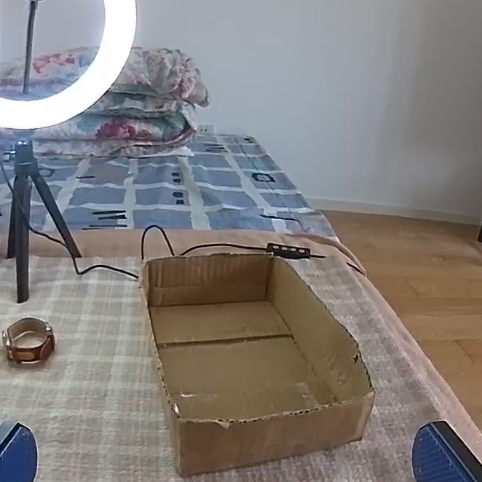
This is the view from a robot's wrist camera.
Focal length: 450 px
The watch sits 45.6 centimeters from the camera.
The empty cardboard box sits 47.2 centimeters from the camera.
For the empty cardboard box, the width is 18.7 centimeters.
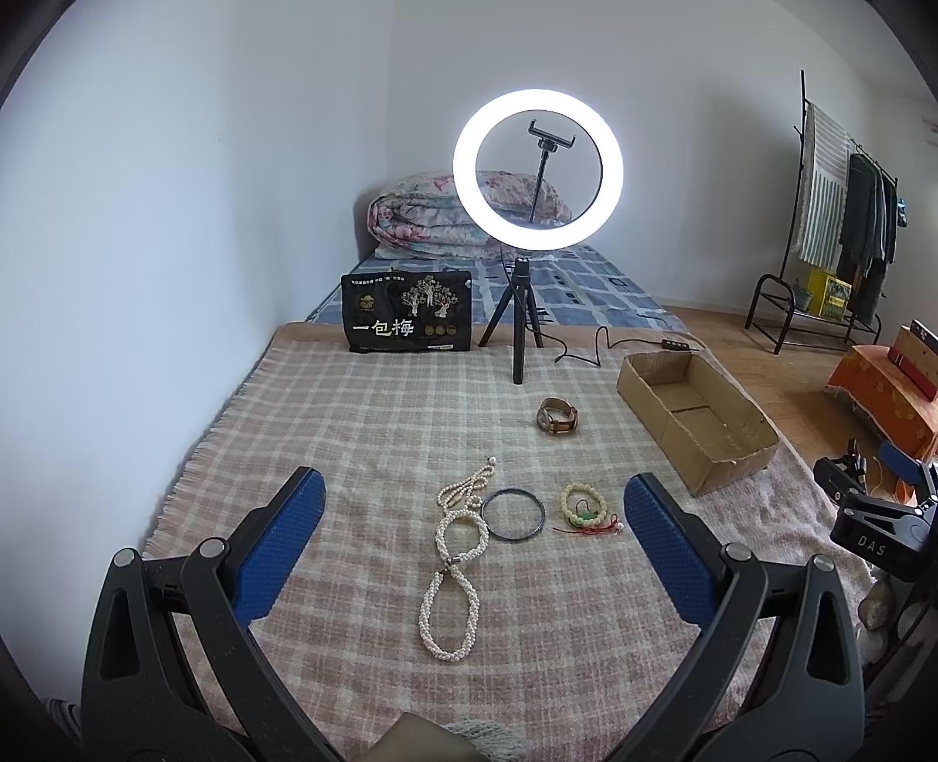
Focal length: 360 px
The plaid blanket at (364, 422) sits 48.8 centimeters from the camera.
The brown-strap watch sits 51.6 centimeters from the camera.
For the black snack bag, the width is 14.7 centimeters.
